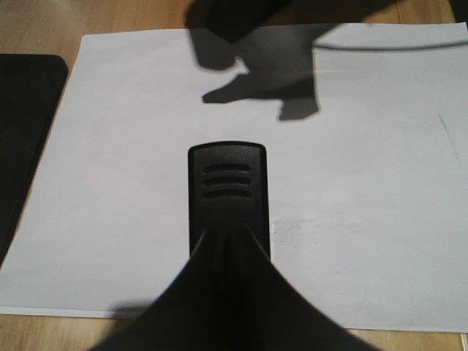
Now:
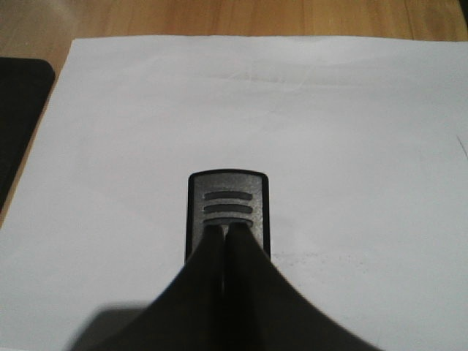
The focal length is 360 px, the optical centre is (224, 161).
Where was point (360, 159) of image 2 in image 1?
[349, 135]
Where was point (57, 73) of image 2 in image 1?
[70, 67]
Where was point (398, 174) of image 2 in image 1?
[384, 147]
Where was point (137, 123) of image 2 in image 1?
[145, 110]
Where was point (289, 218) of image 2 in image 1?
[286, 189]
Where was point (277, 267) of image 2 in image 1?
[276, 232]
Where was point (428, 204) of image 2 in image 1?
[411, 173]
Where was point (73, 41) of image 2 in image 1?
[83, 37]
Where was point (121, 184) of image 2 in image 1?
[133, 165]
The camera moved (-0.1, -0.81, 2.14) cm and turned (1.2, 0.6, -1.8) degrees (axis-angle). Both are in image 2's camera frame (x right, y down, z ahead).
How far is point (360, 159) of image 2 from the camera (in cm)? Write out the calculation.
Same point in image 1: (349, 135)
Lens distortion: small
Corrected for the turn = (349, 135) rotated by (-1.2, -0.6, 1.8) degrees = (345, 147)
Parallax in x = 345 − 360 = -15 px
Pixels from centre = 345 − 224 = 121 px
Depth = (focal length × move right − pixels from centre × move ahead) / parallax = (360 × (-0.1) − 121 × 2.14) / (-15) = (-36 − 258.94) / (-15) = -294.94 / (-15) = 19.7 cm
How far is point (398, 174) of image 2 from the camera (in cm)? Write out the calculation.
Same point in image 1: (384, 147)
Lens distortion: small
Corrected for the turn = (384, 147) rotated by (-1.2, -0.6, 1.8) degrees = (380, 160)
Parallax in x = 380 − 398 = -18 px
Pixels from centre = 380 − 224 = 156 px
Depth = (focal length × move right − pixels from centre × move ahead) / parallax = (360 × (-0.1) − 156 × 2.14) / (-18) = (-36 − 333.84) / (-18) = -369.84 / (-18) = 20.5 cm
